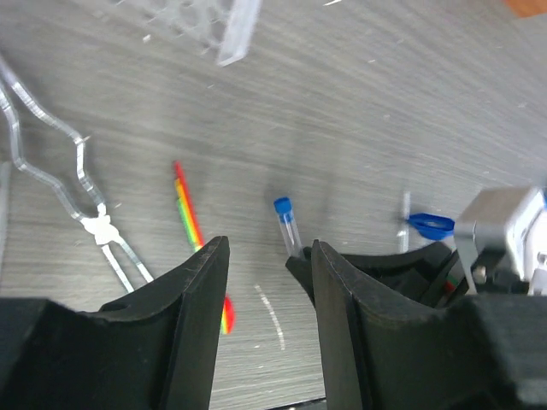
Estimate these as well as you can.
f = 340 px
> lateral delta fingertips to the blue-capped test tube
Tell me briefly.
For the blue-capped test tube: 10 mm right.
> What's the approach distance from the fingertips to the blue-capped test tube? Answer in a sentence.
That'd be 83 mm.
